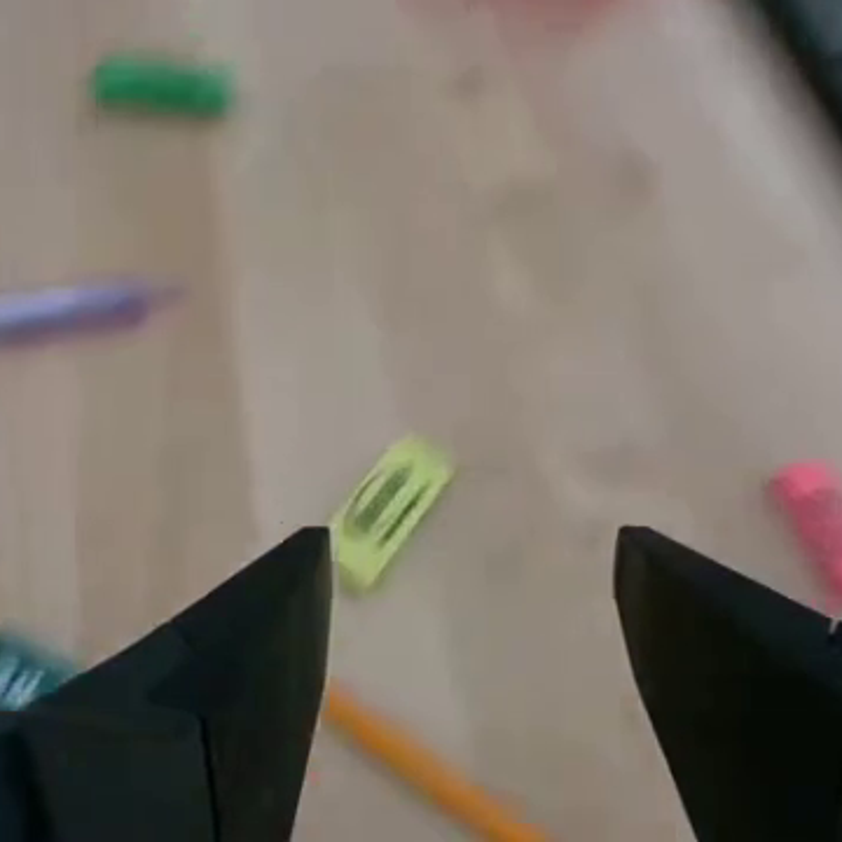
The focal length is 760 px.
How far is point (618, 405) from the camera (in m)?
0.260
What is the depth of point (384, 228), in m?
0.274
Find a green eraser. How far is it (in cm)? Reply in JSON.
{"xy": [139, 83], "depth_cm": 27.1}
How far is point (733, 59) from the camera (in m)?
0.389
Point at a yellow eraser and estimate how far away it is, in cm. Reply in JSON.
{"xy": [382, 513], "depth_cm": 21.4}
